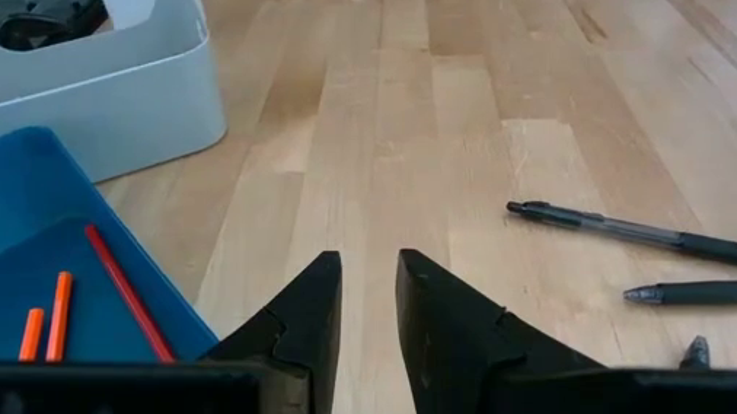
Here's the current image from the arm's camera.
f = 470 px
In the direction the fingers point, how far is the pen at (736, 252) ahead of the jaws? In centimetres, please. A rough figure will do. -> 12
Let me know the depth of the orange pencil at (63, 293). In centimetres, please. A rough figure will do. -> 26
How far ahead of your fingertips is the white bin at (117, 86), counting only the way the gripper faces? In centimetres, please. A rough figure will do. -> 21
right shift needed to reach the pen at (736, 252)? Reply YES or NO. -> YES
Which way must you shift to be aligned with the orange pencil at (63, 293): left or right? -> left
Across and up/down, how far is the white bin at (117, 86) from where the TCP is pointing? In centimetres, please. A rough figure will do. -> 14 left, 2 up
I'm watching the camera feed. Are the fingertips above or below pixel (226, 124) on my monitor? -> below
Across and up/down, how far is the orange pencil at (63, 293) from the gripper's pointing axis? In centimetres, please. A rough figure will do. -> 16 left, 9 down
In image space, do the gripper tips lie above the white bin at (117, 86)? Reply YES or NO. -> NO
